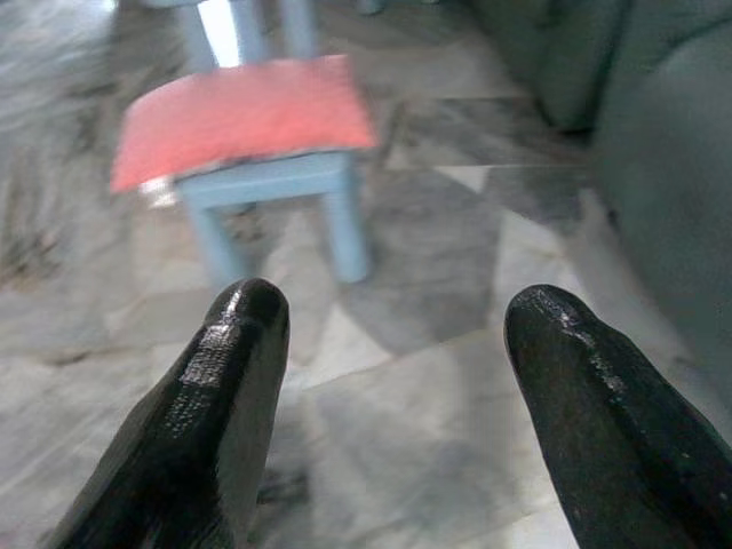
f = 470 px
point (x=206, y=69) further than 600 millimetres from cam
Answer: Yes
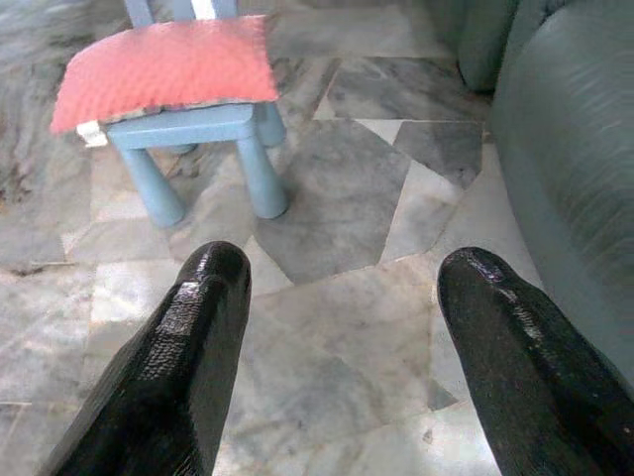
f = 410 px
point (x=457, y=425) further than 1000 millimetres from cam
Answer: No
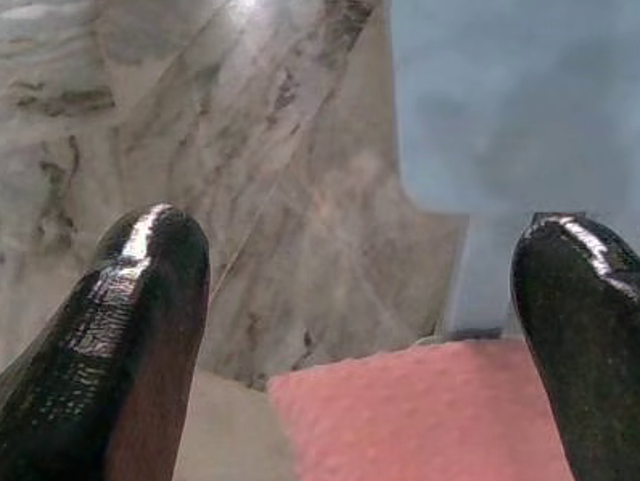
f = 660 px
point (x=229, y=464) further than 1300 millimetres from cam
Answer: No
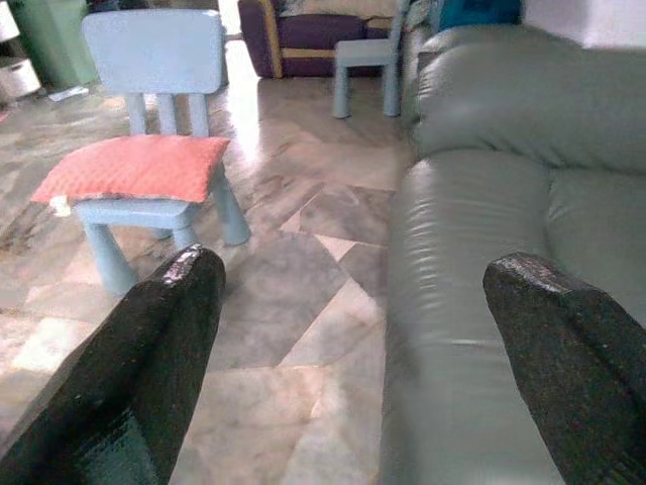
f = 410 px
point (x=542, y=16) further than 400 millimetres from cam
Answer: Yes
